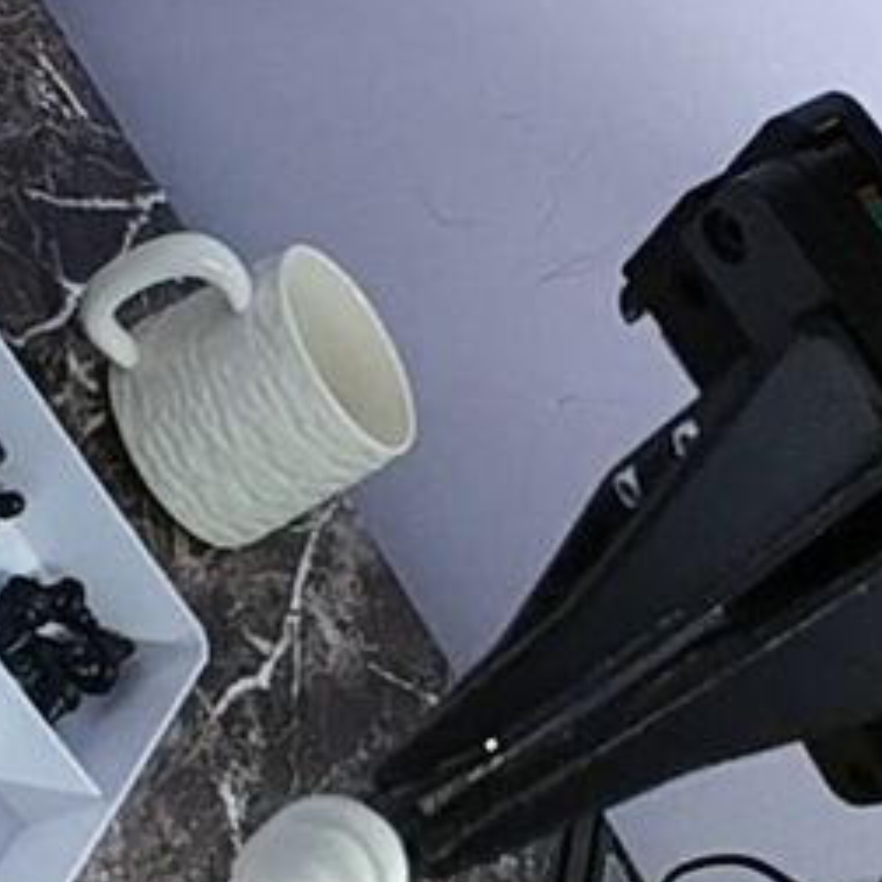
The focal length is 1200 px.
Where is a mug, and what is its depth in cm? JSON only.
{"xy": [257, 393], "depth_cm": 43.3}
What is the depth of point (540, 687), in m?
0.137
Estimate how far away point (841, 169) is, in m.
0.144
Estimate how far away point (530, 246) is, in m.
0.618
